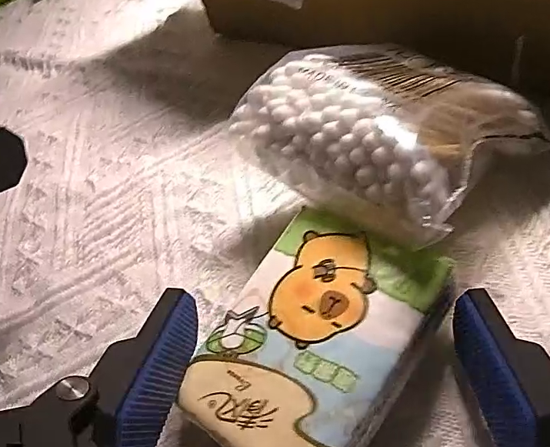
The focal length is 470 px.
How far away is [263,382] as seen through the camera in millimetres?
100

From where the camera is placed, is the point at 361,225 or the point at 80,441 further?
the point at 361,225

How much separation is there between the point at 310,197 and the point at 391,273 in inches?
1.19

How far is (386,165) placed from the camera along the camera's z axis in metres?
0.101

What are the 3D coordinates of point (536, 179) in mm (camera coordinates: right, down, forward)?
(87, -13, 142)

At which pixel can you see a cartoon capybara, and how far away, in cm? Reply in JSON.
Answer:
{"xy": [321, 293], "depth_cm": 10.9}

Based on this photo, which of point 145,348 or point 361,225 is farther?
point 361,225

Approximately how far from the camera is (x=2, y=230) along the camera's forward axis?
17.8cm

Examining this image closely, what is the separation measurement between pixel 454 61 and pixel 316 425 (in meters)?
0.144

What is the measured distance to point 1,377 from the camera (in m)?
0.139

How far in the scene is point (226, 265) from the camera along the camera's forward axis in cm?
15.0

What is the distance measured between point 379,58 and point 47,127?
0.163 metres

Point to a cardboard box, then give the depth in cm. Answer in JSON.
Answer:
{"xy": [522, 6], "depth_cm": 12.9}

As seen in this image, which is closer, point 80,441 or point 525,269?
point 80,441

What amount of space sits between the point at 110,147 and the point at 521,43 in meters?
0.169

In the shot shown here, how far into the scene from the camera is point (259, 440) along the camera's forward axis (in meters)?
0.094

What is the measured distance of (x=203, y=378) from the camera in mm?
105

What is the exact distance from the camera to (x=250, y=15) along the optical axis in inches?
7.87

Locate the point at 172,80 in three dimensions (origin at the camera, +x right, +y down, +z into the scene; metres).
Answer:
(-0.048, -0.065, 0.209)
